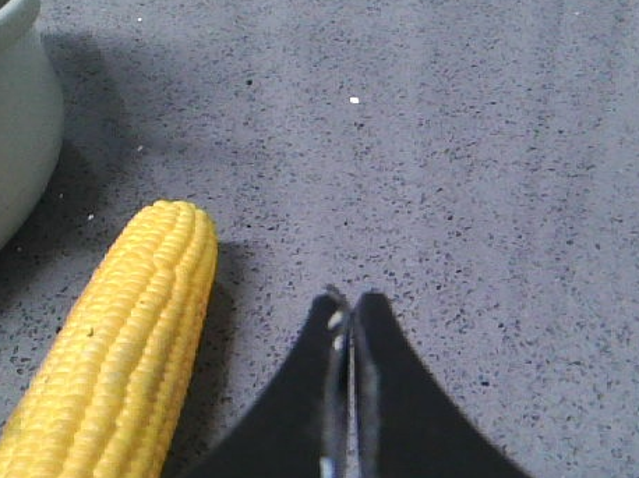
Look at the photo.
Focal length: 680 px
Suppose you drive the end effector forward by 8 cm. Would you still come up short of the yellow corn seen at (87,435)? (yes/no)
no
vertical offset of the yellow corn from the tool axis in the gripper's frame?
7.2 cm down
For the yellow corn, what's the left/right correction for the gripper?
7.4 cm left
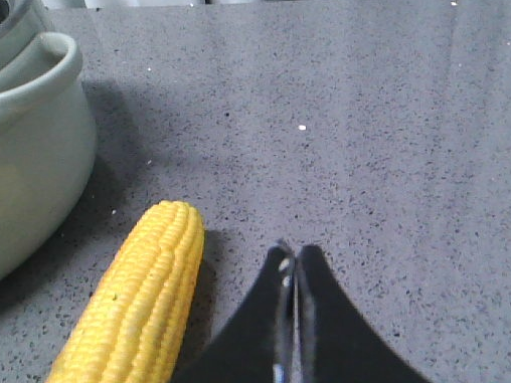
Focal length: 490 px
Suppose you drive the end effector forward by 5 cm. Would you still come up short of the yellow corn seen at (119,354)? (yes/no)
yes
vertical offset of the yellow corn from the tool axis in the gripper's frame?
7.9 cm down
For the yellow corn, what's the left/right correction for the gripper?
7.1 cm left
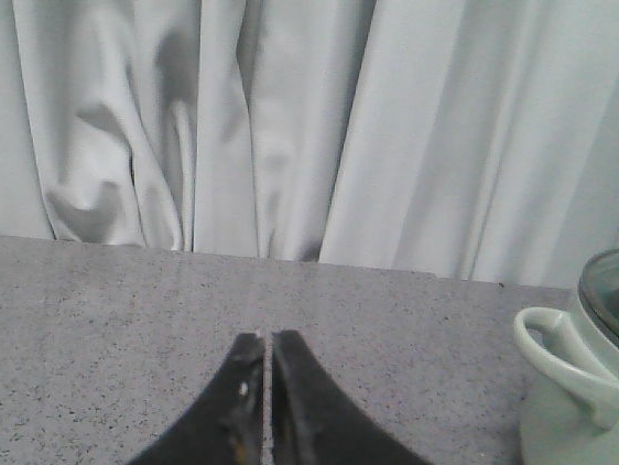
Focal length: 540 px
Suppose you drive the end effector forward by 9.5 cm. Would you still come up short of the pot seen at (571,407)? (yes/no)
yes
vertical offset of the pot from the tool axis in the gripper's frame?
10.9 cm down
For the pot, what's the left/right correction for the gripper?
16.1 cm right
